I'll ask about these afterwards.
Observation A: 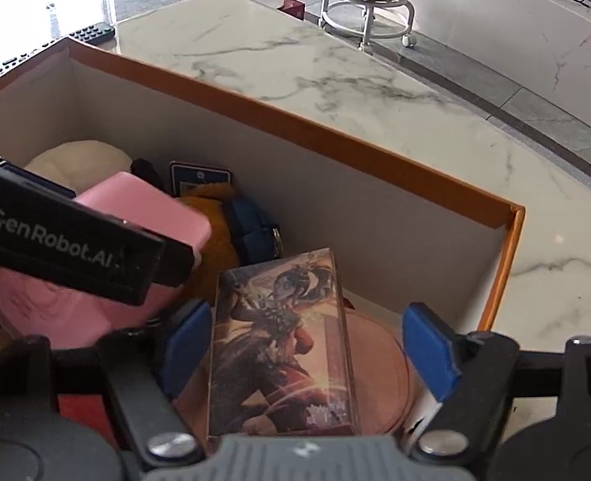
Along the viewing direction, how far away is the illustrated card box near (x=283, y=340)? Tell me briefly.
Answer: It's roughly 7.3 inches from the lens.
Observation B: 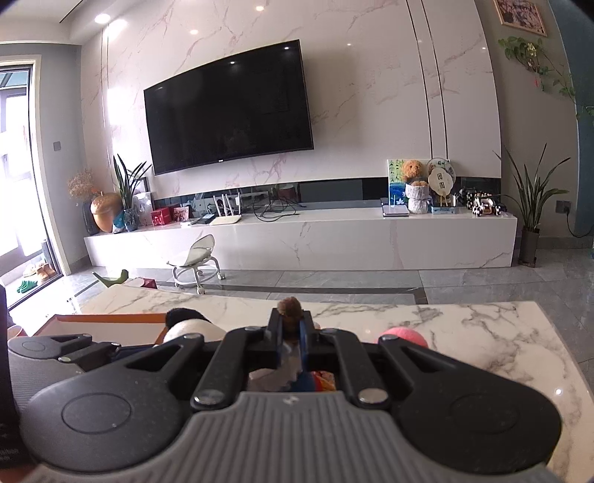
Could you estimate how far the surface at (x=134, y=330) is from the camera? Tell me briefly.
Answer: Looks like 14.7 inches.
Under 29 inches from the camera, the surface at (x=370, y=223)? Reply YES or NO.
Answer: NO
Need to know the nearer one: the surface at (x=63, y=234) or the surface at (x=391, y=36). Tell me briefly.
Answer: The surface at (x=391, y=36) is closer to the camera.
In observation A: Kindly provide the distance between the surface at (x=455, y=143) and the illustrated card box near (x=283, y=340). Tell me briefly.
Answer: About 11.3 inches apart.
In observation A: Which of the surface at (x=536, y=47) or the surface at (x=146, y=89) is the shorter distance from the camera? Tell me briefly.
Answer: Pretty sure it's the surface at (x=146, y=89).
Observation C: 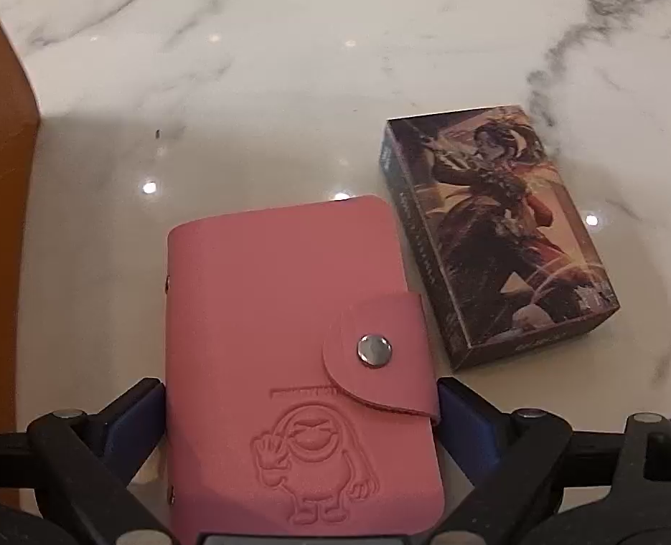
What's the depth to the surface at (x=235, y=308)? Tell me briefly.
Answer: It's roughly 5.6 inches from the lens.
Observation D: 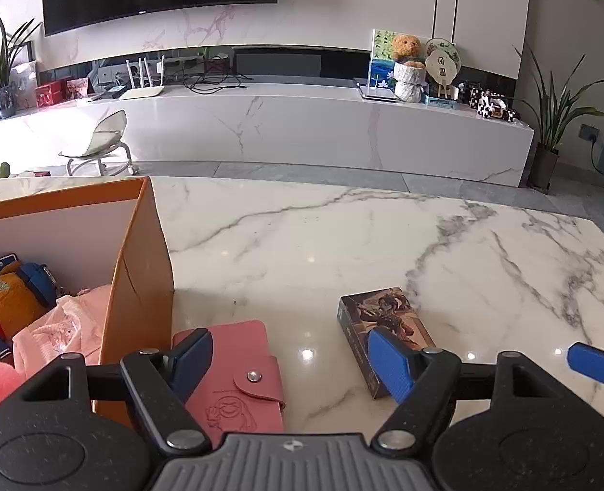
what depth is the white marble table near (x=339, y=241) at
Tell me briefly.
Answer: The depth is 15.6 inches.
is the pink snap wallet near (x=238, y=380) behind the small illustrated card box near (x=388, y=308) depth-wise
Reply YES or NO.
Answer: NO
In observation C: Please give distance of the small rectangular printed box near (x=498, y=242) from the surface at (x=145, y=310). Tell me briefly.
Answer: I'd say 4.6 inches.
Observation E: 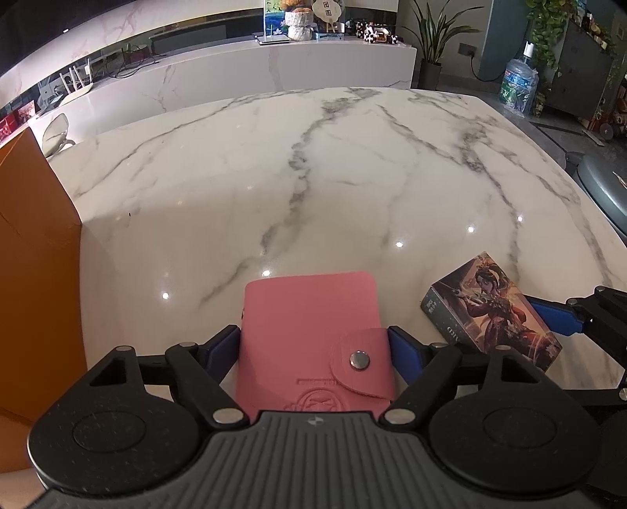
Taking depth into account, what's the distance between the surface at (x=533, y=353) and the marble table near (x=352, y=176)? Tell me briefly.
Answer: About 7.9 inches, straight-line.
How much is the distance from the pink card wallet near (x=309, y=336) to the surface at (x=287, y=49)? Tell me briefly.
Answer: Best guess: 54.8 inches.
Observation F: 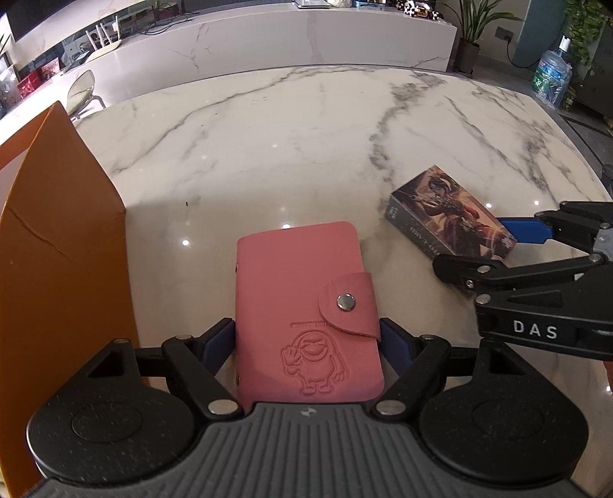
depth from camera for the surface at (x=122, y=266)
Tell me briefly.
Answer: 6.7 inches from the camera.
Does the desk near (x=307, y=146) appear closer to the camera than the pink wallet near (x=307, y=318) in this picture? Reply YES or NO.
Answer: NO
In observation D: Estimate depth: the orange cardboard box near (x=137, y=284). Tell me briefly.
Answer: It's 7.9 inches away.
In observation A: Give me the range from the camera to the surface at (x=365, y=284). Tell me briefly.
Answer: It's roughly 10.6 inches from the lens.
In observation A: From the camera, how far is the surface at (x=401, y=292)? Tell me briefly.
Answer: 10.2 inches or so.
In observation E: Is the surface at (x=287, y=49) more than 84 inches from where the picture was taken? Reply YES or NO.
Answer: NO
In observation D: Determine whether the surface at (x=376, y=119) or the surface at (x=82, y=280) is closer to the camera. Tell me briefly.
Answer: The surface at (x=82, y=280) is in front.
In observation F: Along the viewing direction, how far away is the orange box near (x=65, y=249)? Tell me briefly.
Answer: 4.1 inches or so.
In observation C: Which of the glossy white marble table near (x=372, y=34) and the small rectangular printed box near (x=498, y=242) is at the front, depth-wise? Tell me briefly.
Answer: The small rectangular printed box, it seems.
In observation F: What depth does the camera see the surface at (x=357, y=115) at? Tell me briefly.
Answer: The depth is 10.5 inches.
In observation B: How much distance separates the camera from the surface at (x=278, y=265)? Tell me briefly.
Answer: Somewhere near 65.9 inches.
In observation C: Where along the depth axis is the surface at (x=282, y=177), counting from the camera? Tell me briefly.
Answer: Around 7.8 inches.
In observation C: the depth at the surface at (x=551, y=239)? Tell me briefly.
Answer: Estimated at 6.4 inches.
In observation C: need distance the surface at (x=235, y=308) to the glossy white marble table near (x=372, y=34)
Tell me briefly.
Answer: Roughly 6.5 inches.
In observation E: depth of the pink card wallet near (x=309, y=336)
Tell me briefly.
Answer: About 5.2 inches from the camera.
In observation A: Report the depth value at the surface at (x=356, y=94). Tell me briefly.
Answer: Around 17.0 inches.
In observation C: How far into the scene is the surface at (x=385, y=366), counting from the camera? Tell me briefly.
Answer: Its depth is about 5.3 inches.
